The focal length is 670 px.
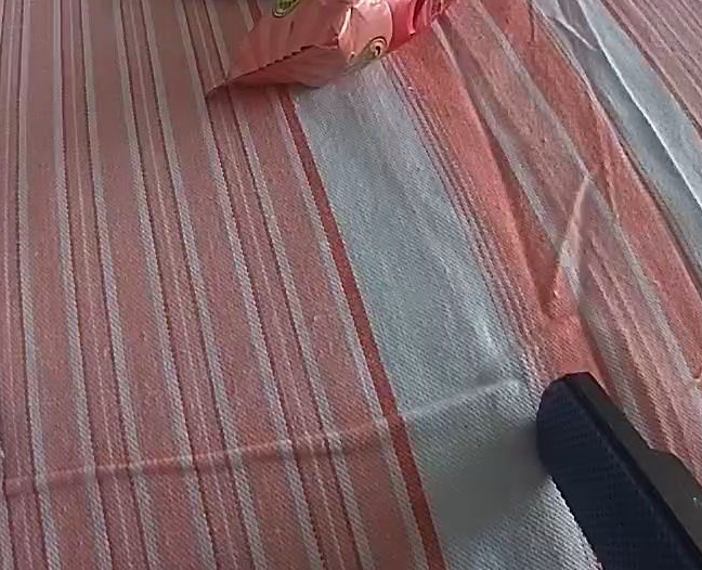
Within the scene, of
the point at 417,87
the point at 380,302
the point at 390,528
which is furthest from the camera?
the point at 417,87

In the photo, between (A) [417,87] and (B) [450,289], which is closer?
(B) [450,289]

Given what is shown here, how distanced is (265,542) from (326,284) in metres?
0.051

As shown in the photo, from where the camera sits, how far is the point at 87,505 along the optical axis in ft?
0.343

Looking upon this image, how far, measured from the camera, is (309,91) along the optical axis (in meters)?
0.154

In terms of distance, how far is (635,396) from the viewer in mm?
126

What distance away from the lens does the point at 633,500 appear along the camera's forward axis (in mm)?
84

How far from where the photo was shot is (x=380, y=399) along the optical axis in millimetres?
121

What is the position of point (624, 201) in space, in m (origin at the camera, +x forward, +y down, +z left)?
(0.149, -0.018, -0.066)

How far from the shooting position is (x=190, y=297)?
0.126 m

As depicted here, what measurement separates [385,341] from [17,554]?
77 mm

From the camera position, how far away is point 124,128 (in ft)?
0.468

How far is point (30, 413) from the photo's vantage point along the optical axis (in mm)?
110

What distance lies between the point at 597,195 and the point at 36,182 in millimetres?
128

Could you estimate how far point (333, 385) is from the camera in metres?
0.121

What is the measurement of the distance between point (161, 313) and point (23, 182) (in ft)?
0.151

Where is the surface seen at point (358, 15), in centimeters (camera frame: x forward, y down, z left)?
(12.7, -5.4, -0.2)

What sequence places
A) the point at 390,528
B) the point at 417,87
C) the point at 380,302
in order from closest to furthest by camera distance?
the point at 390,528 → the point at 380,302 → the point at 417,87

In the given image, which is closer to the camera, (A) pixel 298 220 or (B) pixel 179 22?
(A) pixel 298 220

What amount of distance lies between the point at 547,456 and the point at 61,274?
99 mm

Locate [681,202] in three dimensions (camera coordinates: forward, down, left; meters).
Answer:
(0.151, -0.018, -0.083)

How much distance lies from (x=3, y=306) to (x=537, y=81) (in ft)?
0.455

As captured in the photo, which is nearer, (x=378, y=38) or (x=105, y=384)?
(x=105, y=384)
